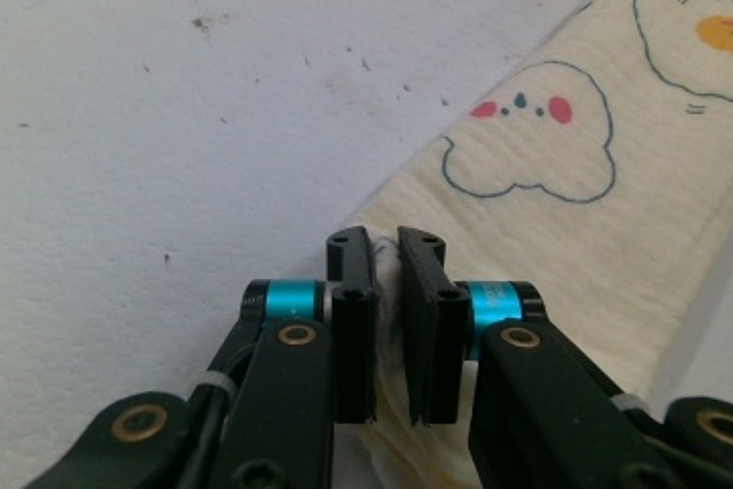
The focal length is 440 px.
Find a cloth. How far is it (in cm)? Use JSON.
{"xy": [577, 188], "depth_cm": 12.9}
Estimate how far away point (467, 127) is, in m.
0.133
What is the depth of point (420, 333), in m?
0.080
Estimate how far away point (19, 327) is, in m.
0.101
